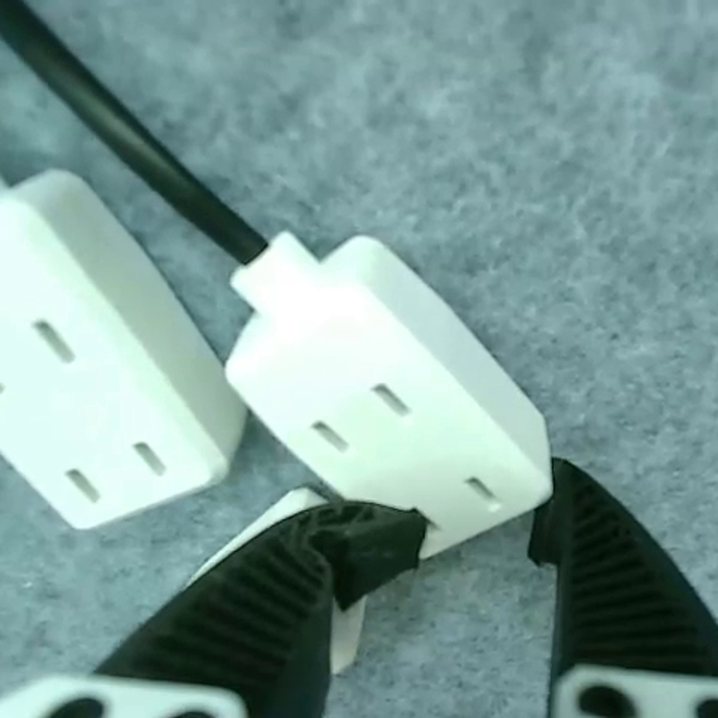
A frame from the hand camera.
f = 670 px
**How much does the plug at pixel <358, 367> measure along its longest side? Tell me briefly.**
3 inches.

**How far is the plug at pixel <358, 367> from where the picture was taken? Tell me briefly.**
The depth is 5 inches.

**Planning a pinch grasp: is the plug at pixel <358, 367> narrower than the 1.1 inches finger gap?**
no

